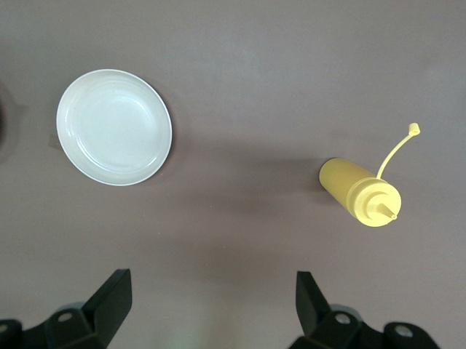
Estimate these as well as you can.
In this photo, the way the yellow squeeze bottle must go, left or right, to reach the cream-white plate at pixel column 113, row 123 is left.
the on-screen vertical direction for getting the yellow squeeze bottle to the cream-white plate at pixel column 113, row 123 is up
